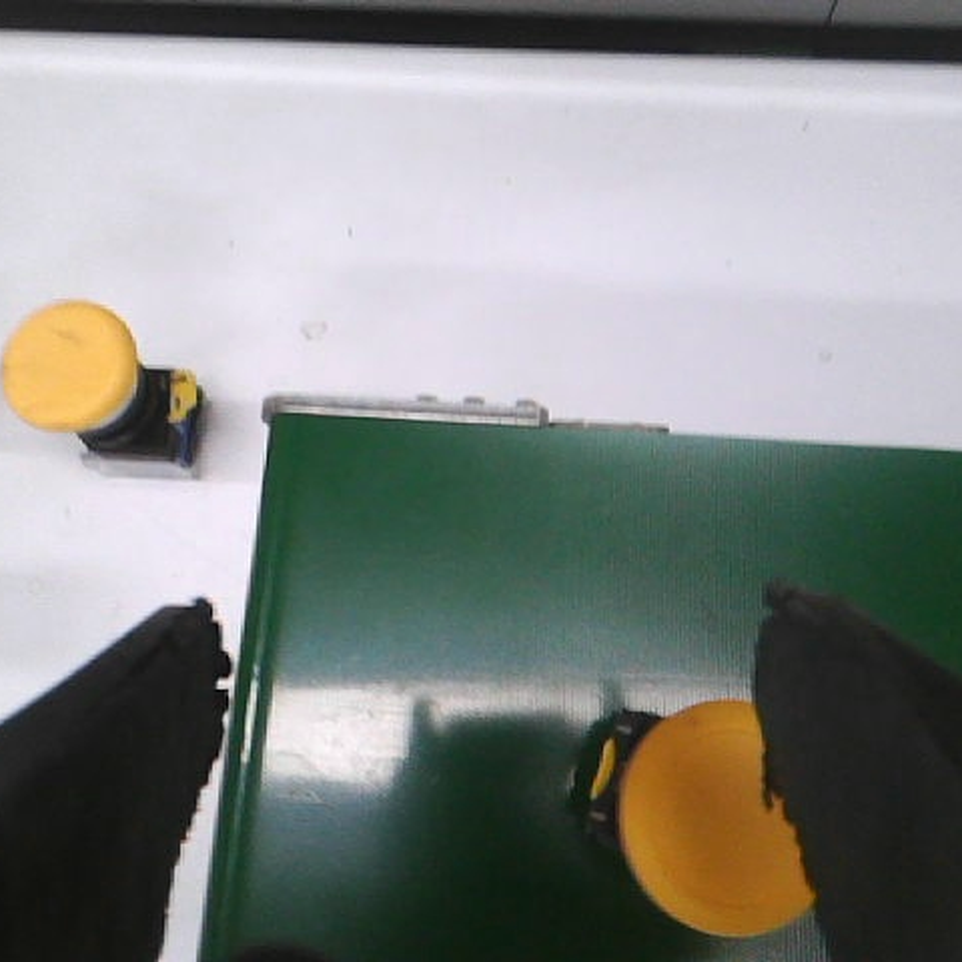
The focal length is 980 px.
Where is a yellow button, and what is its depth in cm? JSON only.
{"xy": [69, 371], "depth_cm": 27.3}
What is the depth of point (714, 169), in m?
0.366
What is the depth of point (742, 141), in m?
0.368
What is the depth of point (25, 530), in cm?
33.8
